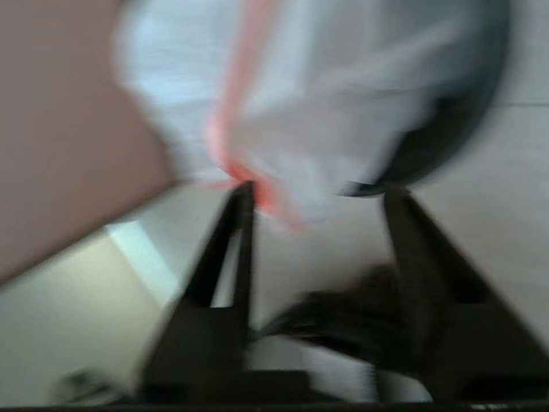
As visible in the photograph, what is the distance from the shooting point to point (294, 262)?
859mm

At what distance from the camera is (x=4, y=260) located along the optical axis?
59.1 centimetres

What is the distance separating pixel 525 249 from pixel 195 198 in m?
0.729

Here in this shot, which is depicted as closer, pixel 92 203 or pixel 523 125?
pixel 523 125

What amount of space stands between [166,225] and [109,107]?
47.9 cm

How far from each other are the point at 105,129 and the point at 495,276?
0.736 m

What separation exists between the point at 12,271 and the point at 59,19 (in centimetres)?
41.2

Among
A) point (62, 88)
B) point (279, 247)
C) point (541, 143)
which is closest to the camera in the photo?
point (541, 143)

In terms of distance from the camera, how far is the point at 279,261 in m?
0.891

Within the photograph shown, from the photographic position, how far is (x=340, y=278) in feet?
2.626

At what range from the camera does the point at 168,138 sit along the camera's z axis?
81.0 centimetres

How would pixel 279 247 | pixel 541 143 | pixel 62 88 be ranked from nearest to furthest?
pixel 541 143, pixel 62 88, pixel 279 247

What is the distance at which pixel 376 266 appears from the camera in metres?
0.733

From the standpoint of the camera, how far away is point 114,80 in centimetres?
68.6

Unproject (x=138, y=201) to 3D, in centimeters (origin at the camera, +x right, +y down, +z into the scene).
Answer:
(-27.9, -1.0, 76.4)

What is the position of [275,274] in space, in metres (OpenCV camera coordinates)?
(0.004, 0.170, 0.919)

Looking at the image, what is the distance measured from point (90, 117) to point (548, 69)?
0.707 meters

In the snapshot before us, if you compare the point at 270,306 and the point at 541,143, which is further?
the point at 270,306

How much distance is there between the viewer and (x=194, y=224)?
101.5 centimetres

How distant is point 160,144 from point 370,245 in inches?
19.02

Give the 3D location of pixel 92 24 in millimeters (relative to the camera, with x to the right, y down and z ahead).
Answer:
(-313, -313, 641)

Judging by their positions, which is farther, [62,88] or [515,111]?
[62,88]

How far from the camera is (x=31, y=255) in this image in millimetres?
621
